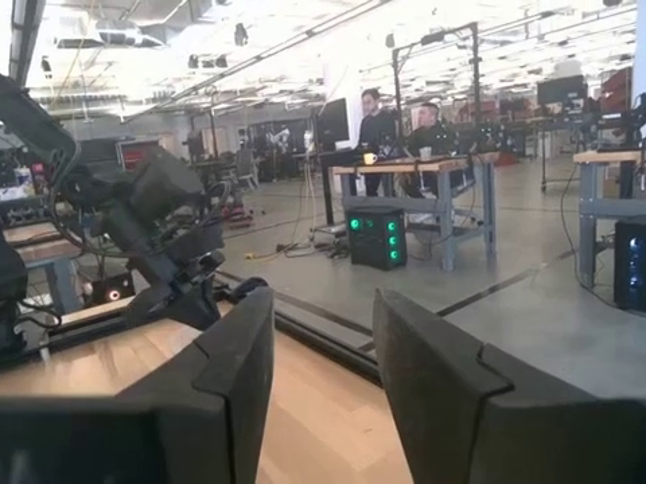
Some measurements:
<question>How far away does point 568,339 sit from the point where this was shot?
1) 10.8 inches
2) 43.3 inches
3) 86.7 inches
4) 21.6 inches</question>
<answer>3) 86.7 inches</answer>
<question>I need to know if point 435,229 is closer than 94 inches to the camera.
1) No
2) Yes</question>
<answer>1) No</answer>
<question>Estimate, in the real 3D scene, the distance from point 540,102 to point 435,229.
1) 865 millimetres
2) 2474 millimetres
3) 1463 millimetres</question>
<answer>3) 1463 millimetres</answer>
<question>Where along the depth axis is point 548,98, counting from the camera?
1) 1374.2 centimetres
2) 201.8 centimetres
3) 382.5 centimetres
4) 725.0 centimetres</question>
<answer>3) 382.5 centimetres</answer>
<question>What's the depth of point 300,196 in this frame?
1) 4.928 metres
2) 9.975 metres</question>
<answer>1) 4.928 metres</answer>
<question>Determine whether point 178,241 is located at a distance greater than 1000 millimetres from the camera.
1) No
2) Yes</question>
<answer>1) No</answer>
